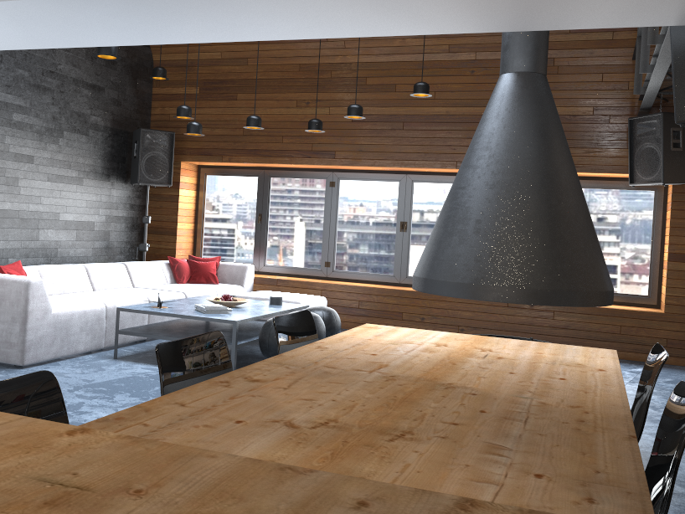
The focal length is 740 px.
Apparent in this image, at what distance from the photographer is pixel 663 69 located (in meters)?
5.79

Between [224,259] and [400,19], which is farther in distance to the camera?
[224,259]

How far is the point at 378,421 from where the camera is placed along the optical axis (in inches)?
74.0

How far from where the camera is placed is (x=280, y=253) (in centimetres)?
972

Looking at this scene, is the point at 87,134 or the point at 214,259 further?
the point at 214,259

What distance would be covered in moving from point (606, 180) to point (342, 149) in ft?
9.96

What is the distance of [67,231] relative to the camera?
835cm

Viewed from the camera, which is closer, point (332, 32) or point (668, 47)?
point (332, 32)

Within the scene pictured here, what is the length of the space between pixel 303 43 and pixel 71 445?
858 cm

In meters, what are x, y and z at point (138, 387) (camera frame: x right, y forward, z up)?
(-1.44, 5.21, -0.92)

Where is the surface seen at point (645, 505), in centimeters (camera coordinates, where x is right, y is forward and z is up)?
(56, 141, -46)

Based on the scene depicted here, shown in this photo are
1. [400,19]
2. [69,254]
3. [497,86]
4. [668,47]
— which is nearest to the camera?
[400,19]

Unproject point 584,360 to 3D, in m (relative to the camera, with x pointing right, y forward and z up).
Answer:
(0.98, 3.09, -0.42)

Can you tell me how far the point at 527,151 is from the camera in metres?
4.31

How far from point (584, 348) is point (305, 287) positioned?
19.3 ft

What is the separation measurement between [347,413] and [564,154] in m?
2.97

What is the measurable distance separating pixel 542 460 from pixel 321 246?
7949 mm

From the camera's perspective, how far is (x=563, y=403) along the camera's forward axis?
2.23 meters

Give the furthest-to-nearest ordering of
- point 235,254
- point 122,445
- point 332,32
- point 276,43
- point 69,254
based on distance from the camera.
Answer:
1. point 235,254
2. point 276,43
3. point 69,254
4. point 332,32
5. point 122,445

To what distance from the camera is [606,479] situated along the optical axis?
1.55 metres

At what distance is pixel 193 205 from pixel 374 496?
9507mm

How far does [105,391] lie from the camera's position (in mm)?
5014

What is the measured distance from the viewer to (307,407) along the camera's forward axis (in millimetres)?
1974
